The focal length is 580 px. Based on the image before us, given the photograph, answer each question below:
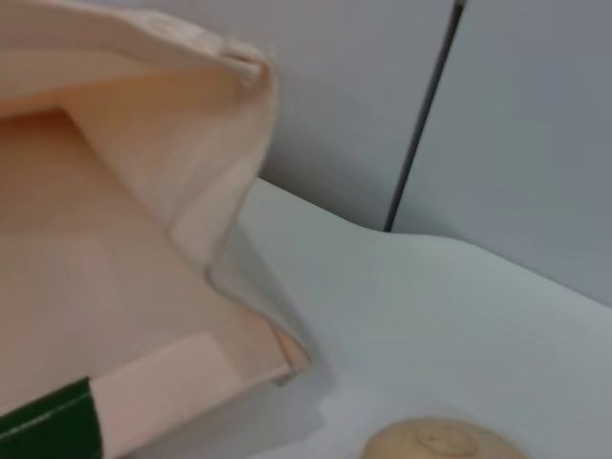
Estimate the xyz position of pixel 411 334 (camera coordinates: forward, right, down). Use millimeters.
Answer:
(257, 44, 46)

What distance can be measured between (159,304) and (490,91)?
0.171 metres

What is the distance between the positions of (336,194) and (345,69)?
0.260 ft

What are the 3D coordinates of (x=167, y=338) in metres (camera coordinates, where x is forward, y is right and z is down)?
(0.240, -0.060, 0.045)

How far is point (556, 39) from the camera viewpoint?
0.227m

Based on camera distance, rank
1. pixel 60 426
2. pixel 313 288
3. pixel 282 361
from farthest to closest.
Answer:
1. pixel 313 288
2. pixel 282 361
3. pixel 60 426

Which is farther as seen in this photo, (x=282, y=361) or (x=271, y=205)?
(x=271, y=205)

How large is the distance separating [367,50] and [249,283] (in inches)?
4.82

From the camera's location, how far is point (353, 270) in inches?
11.05

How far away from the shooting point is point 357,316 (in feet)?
0.854

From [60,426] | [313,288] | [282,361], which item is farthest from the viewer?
[313,288]

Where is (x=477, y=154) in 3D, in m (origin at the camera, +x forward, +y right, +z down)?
(0.272, 0.077, -0.036)

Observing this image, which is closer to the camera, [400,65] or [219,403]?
[219,403]

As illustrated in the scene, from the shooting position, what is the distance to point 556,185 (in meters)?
0.260

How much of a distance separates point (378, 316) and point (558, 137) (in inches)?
4.29

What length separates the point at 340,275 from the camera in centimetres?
27.6

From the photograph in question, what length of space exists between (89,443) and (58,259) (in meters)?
0.096

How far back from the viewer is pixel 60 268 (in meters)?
0.260

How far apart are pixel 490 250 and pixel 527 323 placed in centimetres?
4.6

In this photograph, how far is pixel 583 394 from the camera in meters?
0.243

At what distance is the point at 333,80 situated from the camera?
294 mm

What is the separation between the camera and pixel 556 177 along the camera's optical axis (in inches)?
10.16

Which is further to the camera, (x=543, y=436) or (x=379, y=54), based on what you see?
(x=379, y=54)
